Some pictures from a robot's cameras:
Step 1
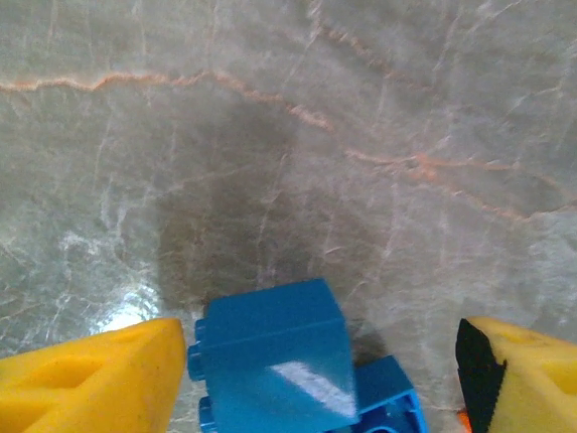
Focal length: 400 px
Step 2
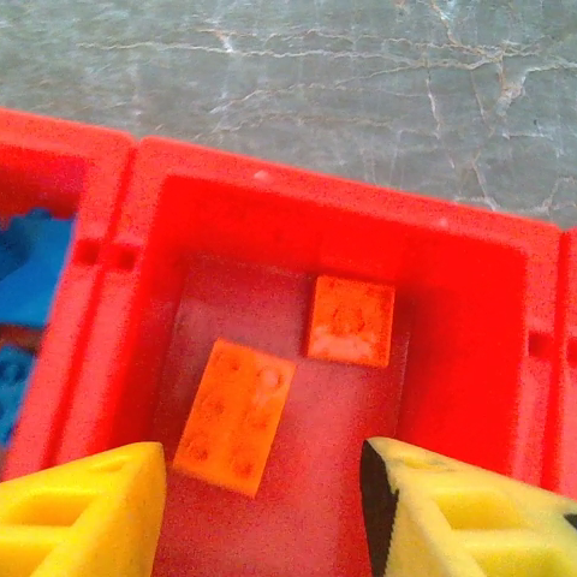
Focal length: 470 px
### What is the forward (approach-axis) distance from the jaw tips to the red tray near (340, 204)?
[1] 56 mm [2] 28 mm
[1] 56 mm

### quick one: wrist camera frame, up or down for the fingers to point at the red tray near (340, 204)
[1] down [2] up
[2] up

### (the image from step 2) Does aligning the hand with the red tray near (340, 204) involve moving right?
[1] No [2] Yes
[2] Yes

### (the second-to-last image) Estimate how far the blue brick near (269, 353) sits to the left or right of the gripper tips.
12 mm to the left

